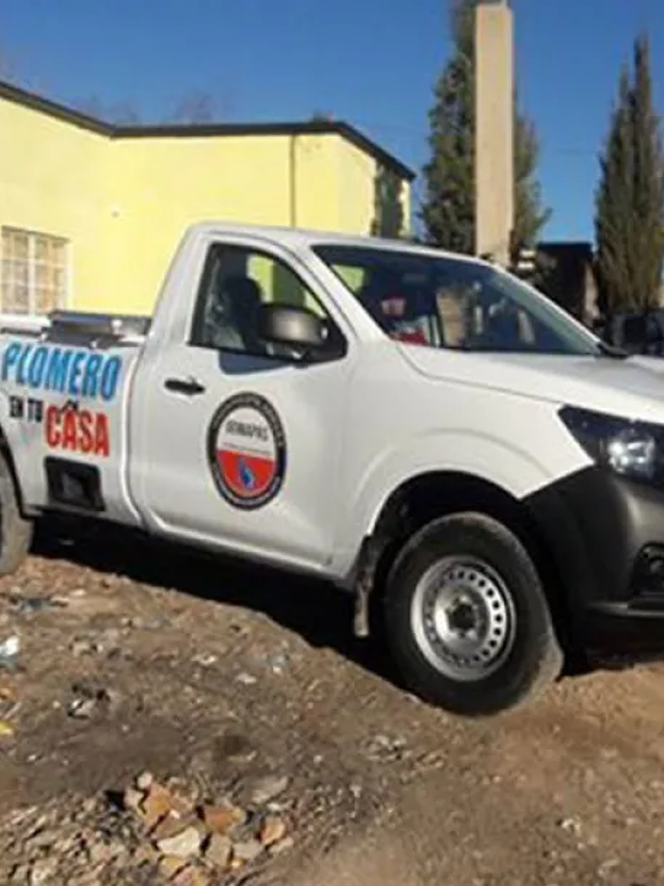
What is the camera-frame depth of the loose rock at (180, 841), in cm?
432.0
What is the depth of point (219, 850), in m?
4.305
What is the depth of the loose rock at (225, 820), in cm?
450.4
